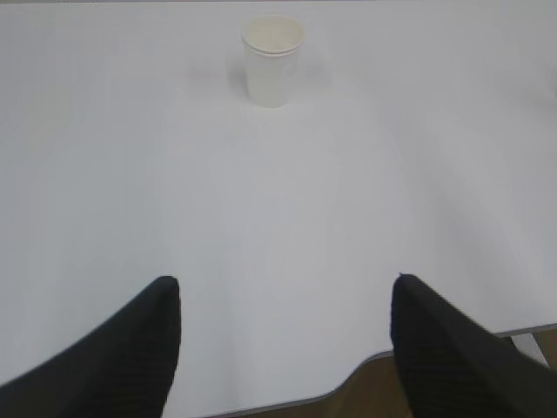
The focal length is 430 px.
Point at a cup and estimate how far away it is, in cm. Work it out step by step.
Location: (271, 38)
Edges: (246, 61), (296, 61)
Size in pixels = 296 - 246 = 50 px
Actual size ≈ 5.6 cm
Distance = focal length * actual size / size in pixels = 430 * 5.6 / 50 = 48.2 cm
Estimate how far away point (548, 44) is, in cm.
67.8
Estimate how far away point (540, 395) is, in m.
0.066
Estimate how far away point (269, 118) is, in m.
0.520
